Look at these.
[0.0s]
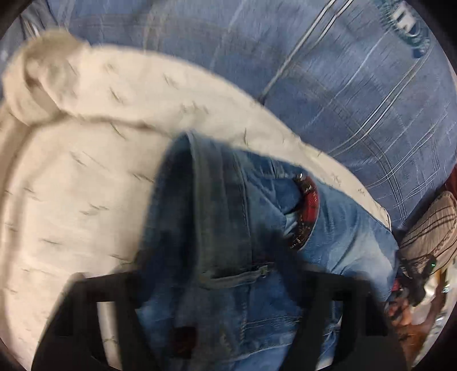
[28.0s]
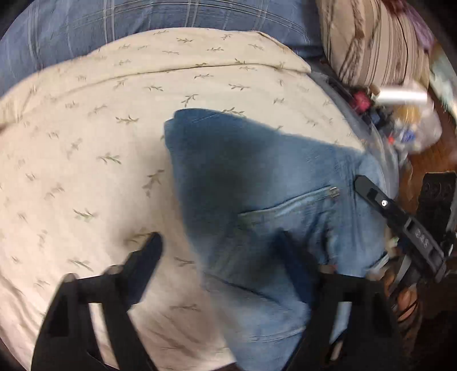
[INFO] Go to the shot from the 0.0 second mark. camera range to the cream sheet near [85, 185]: 10.2 centimeters
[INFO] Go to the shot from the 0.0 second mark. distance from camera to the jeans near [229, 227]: 10.6 centimeters
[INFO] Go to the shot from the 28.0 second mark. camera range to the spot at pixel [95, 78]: 17.1 centimeters
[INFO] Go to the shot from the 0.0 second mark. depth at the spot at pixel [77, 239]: 9.0 centimeters
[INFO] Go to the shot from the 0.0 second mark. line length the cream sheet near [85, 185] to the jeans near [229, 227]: 10.9 centimeters
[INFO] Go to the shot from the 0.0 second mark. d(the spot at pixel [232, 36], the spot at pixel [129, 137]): 14.2 centimeters
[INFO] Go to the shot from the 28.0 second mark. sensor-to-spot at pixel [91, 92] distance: 16.5 centimeters
